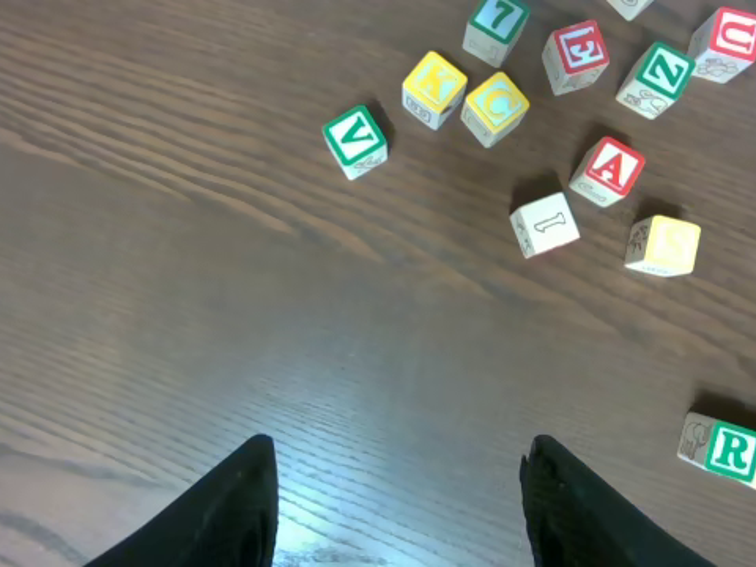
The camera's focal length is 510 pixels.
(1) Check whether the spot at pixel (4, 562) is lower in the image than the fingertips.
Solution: Yes.
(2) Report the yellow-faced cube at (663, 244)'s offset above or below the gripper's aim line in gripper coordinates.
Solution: Go 41 mm down.
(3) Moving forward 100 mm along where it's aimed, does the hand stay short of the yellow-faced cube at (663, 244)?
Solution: yes
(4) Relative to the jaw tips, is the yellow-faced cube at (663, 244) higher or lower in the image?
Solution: The yellow-faced cube at (663, 244) is higher in the image.
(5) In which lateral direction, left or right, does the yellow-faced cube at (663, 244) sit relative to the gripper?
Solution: Right, no doubt.
